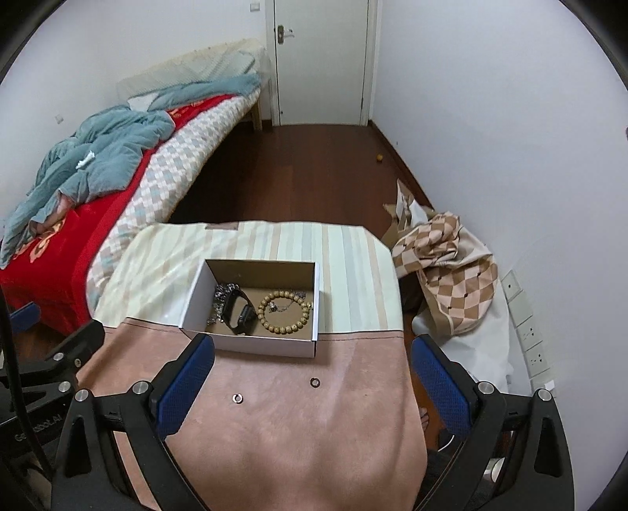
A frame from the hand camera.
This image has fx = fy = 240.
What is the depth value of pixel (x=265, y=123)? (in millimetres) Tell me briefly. Looking through the camera, pixel (x=265, y=123) is about 2056 millimetres away.
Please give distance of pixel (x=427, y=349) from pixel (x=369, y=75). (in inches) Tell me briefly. Measured point to point, pixel (x=427, y=349) and pixel (x=369, y=75) are 95.9 inches apart.
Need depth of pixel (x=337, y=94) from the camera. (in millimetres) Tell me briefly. The estimated depth of pixel (x=337, y=94) from the camera is 1845 millimetres.
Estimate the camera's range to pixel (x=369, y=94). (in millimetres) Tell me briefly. From the viewpoint of this photo, pixel (x=369, y=94) is 1839 millimetres away.
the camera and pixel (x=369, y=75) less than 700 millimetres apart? nope
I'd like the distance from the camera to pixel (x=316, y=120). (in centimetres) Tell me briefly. Pixel (x=316, y=120) appears at a camera distance of 207.1 centimetres.
